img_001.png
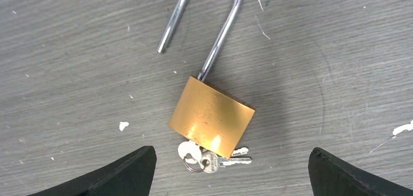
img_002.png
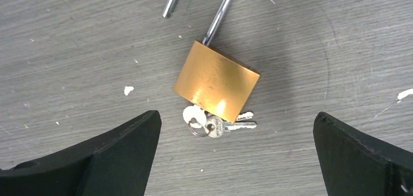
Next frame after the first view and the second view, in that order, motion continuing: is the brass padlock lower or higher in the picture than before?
higher
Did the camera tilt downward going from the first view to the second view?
yes
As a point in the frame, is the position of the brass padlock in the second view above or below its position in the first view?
above
